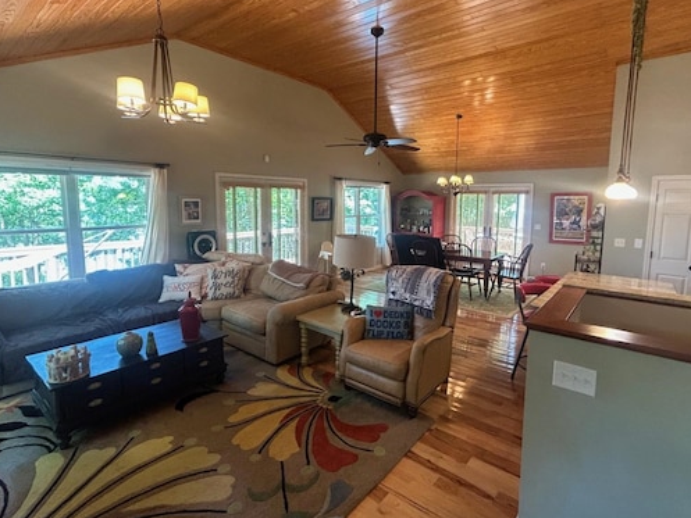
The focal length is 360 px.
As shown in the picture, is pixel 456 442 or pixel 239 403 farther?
pixel 239 403

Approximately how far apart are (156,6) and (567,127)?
19.2ft

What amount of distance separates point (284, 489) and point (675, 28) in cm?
550

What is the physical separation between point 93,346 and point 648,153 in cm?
609

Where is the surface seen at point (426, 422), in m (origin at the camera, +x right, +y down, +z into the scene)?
(0.60, 1.20, 2.69)

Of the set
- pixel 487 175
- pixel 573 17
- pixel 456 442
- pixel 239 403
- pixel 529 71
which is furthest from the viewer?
pixel 487 175

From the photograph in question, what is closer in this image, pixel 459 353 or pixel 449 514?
pixel 449 514

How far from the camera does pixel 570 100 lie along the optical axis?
500 cm

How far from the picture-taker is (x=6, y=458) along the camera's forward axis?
242 centimetres

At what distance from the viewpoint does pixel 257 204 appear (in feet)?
19.6

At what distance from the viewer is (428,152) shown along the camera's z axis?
7.66 metres

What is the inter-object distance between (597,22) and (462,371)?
3.90 metres

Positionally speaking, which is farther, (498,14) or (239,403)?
(498,14)

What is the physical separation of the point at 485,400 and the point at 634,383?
5.47ft

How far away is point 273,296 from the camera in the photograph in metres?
4.21

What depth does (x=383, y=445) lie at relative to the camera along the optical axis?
8.08 ft

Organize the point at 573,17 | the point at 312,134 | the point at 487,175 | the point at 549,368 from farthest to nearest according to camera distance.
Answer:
the point at 487,175 > the point at 312,134 > the point at 573,17 > the point at 549,368

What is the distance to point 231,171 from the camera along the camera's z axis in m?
5.46

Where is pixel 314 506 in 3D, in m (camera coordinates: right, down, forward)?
(-0.15, 1.31, 2.01)

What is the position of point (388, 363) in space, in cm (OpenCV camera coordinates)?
(33, 77, 273)

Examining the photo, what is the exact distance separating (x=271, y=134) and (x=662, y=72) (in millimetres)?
5306

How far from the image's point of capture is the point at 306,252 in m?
6.75

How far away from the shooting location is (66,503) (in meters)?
2.09
